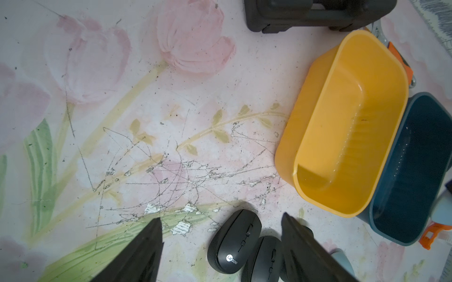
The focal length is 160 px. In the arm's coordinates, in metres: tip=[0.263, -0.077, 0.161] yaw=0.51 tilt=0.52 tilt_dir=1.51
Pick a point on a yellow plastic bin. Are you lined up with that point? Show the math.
Yellow plastic bin: pixel (333, 149)
Where the gripper would land: (194, 170)
Gap right in the image ≈ 0.260 m
Gap up in the image ≈ 0.021 m
Image right, in the arm's axes = (cos(yaw), sin(yaw)) = (cos(0.51), sin(0.51)) = (0.873, 0.488)
Image up, in the arm's axes = (-sin(yaw), cos(yaw)) = (-0.488, 0.873)
Move = gap right · image right + gap up · image up = 0.260 · (0.873, 0.488) + 0.021 · (-0.488, 0.873) = (0.217, 0.145) m
Target = tip + move = (0.263, -0.077) + (0.217, 0.145) = (0.480, 0.068) m
Distance to move = √(0.217² + 0.145²) = 0.261 m
Lined up (within 0.02 m)? 0.261 ≥ 0.02, so no
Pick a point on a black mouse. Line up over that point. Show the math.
Black mouse: pixel (236, 238)
Where the gripper would land: (194, 170)
Gap right in the image ≈ 0.057 m
Gap up in the image ≈ -0.094 m
Image right, in the arm's axes = (cos(yaw), sin(yaw)) = (cos(0.51), sin(0.51)) = (0.873, 0.488)
Image up, in the arm's axes = (-sin(yaw), cos(yaw)) = (-0.488, 0.873)
Move = gap right · image right + gap up · image up = 0.057 · (0.873, 0.488) + (-0.094) · (-0.488, 0.873) = (0.096, -0.054) m
Target = tip + move = (0.263, -0.077) + (0.096, -0.054) = (0.359, -0.131) m
Distance to move = √(0.096² + (-0.054)²) = 0.110 m
Lined up before the move (within 0.02 m)? 0.110 ≥ 0.02, so no
